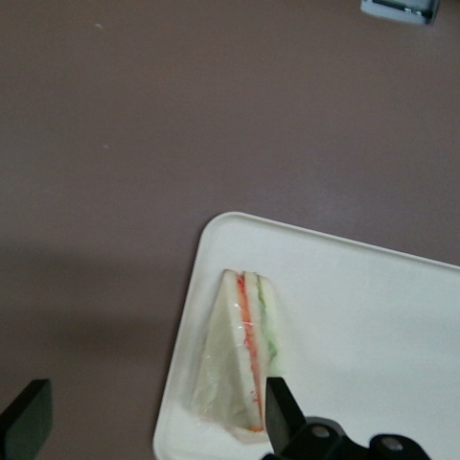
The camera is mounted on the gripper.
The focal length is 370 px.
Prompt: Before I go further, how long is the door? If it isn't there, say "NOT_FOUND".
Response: NOT_FOUND

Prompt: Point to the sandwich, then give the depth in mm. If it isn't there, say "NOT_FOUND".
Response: (242, 356), 352 millimeters

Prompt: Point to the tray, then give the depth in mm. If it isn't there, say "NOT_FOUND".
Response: (381, 327), 384 millimeters

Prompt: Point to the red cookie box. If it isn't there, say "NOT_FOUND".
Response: NOT_FOUND

